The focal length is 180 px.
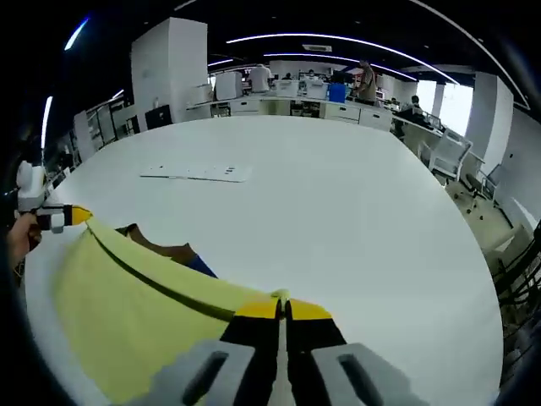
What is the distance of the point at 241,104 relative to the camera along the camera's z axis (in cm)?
182.5

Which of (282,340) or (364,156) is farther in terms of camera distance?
(364,156)

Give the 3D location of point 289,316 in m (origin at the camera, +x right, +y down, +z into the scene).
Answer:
(0.005, 0.055, 0.087)

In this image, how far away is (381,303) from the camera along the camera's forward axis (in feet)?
0.430

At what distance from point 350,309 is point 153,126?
2.917 m

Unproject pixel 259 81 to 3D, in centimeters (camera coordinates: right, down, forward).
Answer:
(-47.2, -301.3, 313.1)

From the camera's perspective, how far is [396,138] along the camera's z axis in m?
0.581

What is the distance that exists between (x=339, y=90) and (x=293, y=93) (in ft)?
1.800

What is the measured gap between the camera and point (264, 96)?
6.256 feet

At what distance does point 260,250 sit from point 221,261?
0.138 feet

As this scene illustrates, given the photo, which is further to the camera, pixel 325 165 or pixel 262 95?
pixel 262 95

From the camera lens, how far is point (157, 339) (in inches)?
3.71

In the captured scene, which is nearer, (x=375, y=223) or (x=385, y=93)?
(x=375, y=223)

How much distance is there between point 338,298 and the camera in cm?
14.0

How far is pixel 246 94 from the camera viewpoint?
2.208 meters

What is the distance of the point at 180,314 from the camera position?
0.115 meters

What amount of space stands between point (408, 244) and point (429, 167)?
1.920 metres
